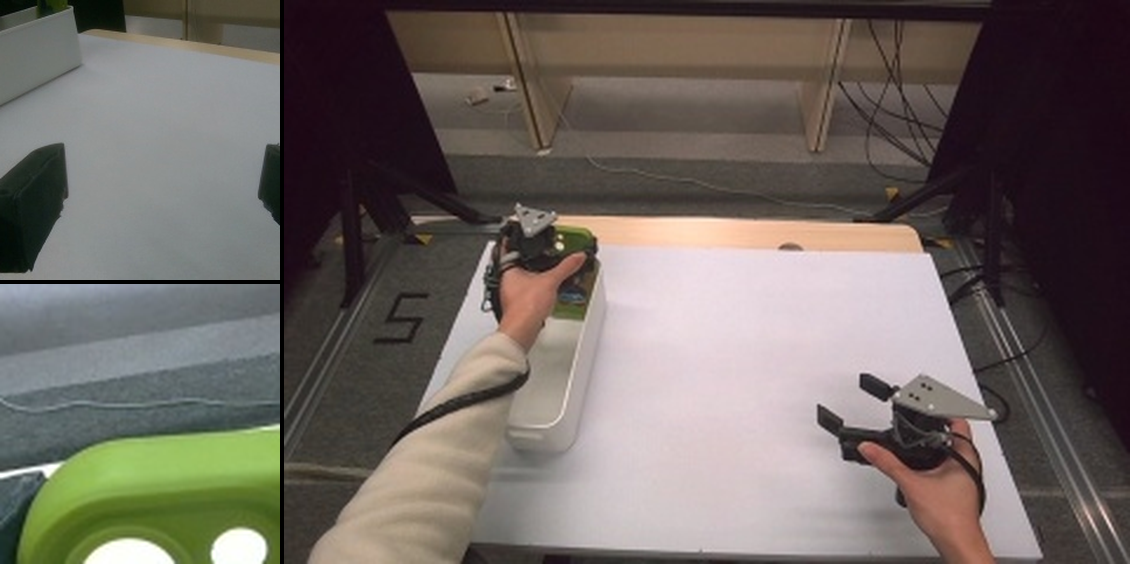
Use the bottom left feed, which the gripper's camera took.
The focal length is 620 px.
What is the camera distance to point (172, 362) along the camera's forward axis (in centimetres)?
165.3

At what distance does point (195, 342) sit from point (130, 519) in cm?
166.2

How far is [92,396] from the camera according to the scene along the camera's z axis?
1.574 m

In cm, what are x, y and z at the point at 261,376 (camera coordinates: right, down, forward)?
(30.8, -11.8, 154.4)

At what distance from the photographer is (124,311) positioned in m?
1.909

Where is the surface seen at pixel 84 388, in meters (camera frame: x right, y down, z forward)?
(-0.133, -0.088, 1.609)

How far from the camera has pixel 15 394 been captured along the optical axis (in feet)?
5.324

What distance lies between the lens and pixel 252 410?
1.439m

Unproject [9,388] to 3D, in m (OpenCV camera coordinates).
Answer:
(-0.321, -0.088, 1.651)

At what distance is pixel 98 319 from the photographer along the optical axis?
6.181 feet

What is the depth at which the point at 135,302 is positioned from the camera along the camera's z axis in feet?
6.379

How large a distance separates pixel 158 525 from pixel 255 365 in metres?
1.544

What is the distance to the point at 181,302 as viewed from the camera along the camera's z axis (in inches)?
75.19

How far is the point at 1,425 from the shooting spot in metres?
1.530
